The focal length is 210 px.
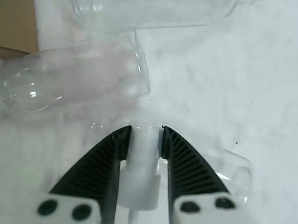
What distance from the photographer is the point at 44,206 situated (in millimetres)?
73

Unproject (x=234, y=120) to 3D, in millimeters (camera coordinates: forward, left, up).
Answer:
(160, -62, -6)

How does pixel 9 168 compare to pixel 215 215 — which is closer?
pixel 215 215

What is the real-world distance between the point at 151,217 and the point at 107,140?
8.5cm

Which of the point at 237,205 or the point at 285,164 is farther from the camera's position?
the point at 285,164

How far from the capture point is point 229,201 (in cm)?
7.7

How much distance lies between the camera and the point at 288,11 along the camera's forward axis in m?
0.149

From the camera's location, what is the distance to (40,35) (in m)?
0.153

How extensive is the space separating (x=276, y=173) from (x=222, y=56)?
0.333 feet

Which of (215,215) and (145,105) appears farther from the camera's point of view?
(145,105)

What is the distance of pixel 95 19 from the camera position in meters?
0.151

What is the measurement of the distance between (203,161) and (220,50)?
0.285 ft

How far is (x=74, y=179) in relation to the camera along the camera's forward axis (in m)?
0.090

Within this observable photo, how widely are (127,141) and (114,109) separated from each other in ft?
0.126

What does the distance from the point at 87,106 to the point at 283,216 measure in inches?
7.18

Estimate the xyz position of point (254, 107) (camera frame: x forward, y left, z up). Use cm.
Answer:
(15.8, -7.7, 0.4)

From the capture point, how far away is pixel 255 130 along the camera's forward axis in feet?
0.528

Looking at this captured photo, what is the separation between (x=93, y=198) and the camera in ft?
0.269

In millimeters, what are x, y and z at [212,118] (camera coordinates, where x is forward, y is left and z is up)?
(160, -45, -5)

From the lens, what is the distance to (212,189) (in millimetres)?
86

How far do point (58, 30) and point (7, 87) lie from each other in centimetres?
5.7
